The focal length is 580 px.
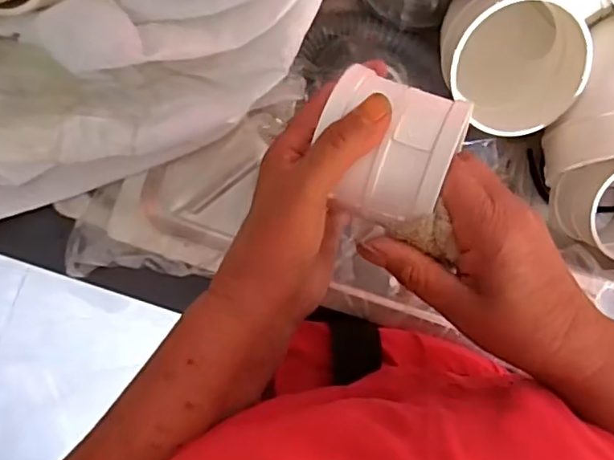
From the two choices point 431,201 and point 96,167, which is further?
point 96,167

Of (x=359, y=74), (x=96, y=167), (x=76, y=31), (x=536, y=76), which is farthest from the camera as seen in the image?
(x=536, y=76)

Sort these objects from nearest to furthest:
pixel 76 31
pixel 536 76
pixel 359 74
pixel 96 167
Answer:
pixel 359 74 → pixel 76 31 → pixel 96 167 → pixel 536 76

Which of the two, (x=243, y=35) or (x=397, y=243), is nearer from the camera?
(x=397, y=243)

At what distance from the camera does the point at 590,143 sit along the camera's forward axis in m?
0.45

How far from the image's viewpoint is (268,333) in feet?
0.98

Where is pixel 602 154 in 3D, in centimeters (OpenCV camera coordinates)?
(24.3, -6.1, 44.6)

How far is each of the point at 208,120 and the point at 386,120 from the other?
0.532 ft

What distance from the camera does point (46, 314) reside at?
1412 mm

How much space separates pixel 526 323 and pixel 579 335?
0.03 meters

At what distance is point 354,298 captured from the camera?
42.3 cm

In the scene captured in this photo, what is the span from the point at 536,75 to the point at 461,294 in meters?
0.30

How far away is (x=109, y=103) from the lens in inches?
16.08

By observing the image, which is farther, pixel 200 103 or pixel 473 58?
pixel 473 58

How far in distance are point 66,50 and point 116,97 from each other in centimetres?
4.6

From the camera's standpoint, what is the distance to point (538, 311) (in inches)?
10.46

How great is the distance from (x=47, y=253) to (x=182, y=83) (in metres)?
0.16

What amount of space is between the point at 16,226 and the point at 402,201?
0.31m

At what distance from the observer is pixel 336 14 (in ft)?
1.71

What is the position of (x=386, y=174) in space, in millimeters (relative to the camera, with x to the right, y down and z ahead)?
(40, -28, 285)

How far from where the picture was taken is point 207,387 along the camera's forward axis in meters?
0.29

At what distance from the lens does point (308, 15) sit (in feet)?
1.26

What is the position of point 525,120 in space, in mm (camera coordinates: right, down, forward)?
(206, -102, 517)
